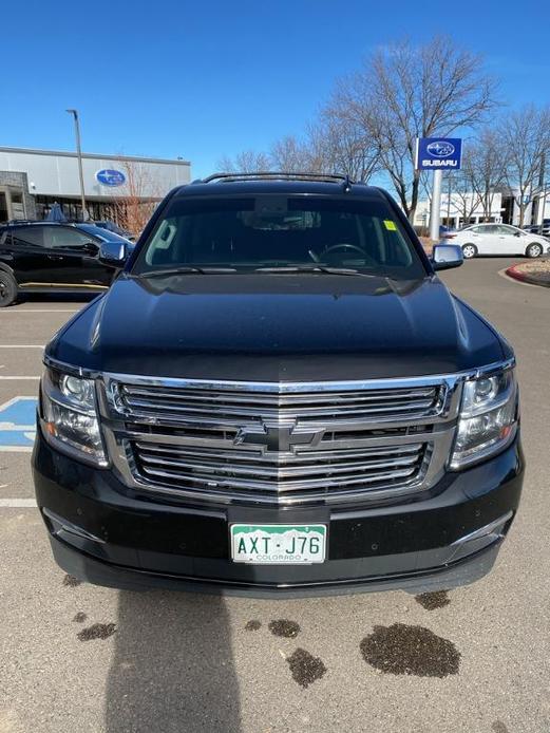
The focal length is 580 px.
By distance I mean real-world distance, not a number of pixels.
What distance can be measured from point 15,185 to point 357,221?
4232 centimetres

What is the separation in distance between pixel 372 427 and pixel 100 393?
3.22 ft

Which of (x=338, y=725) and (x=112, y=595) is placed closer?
(x=338, y=725)

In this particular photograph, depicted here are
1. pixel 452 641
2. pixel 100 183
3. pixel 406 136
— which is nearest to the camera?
pixel 452 641

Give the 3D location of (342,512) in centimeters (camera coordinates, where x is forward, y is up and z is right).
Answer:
(206, -52, 24)

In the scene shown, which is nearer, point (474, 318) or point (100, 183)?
point (474, 318)

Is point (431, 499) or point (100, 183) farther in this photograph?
point (100, 183)

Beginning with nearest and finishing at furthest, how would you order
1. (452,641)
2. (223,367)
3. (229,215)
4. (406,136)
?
(223,367) < (452,641) < (229,215) < (406,136)

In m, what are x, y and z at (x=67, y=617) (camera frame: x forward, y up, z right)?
(2.58, -1.11, -0.92)

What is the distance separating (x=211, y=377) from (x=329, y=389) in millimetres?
409

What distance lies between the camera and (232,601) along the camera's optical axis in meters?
2.67

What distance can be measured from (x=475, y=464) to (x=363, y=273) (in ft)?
4.66

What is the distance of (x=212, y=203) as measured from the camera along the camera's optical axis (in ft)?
12.4

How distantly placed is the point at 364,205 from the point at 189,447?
2.38 m

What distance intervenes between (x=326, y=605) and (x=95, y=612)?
1.04 meters

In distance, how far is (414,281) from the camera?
3170mm

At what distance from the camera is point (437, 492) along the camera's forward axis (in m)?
2.12

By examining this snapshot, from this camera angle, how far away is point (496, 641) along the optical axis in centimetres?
243

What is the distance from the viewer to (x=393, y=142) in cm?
3500

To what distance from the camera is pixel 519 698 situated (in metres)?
2.15

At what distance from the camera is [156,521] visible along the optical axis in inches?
82.0

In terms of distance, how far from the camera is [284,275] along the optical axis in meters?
3.17

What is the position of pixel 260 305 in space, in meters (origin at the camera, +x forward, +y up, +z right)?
(2.54, 0.26, -0.06)
